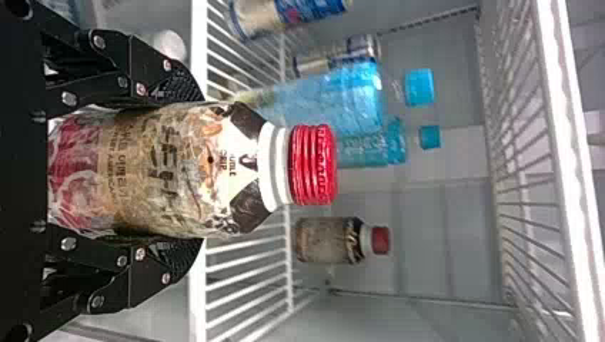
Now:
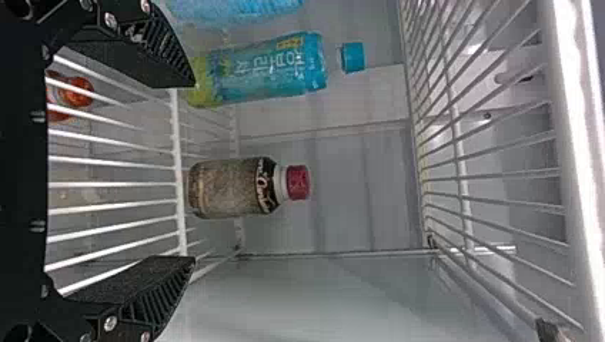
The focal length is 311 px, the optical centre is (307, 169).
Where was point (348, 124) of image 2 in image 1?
[429, 180]
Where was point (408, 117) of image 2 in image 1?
[489, 175]
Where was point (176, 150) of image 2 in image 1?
[286, 211]
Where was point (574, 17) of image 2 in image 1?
[574, 187]
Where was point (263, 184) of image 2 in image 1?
[352, 242]
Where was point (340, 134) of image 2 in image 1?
[421, 188]
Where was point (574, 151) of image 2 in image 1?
[574, 284]
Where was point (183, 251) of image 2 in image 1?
[290, 288]
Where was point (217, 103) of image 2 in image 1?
hidden
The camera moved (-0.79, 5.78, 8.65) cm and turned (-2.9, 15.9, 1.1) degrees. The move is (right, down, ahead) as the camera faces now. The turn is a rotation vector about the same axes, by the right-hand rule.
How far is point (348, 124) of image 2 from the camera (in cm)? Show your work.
Match in image 1: (429, 180)
Lens distortion: small
Corrected for the turn = (429, 180) rotated by (2.9, -15.9, -1.1) degrees = (337, 163)
Parallax in y = 163 - 124 = 39 px
Pixels from centre = 163 - 169 = -6 px
Depth = (focal length * move down - pixels from centre * move ahead) / parallax = (311 * 5.78 - (-6) * 8.65) / 39 = (1797.58 - (-51.9)) / 39 = 1849.48 / 39 = 47.4 cm
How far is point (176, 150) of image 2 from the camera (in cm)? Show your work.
Match in image 1: (286, 211)
Lens distortion: small
Corrected for the turn = (286, 211) rotated by (2.9, -15.9, -1.1) degrees = (196, 198)
Parallax in y = 198 - 150 = 48 px
Pixels from centre = 198 - 169 = 29 px
Depth = (focal length * move down - pixels from centre * move ahead) / parallax = (311 * 5.78 - 29 * 8.65) / 48 = (1797.58 - 250.85) / 48 = 1546.73 / 48 = 32.2 cm
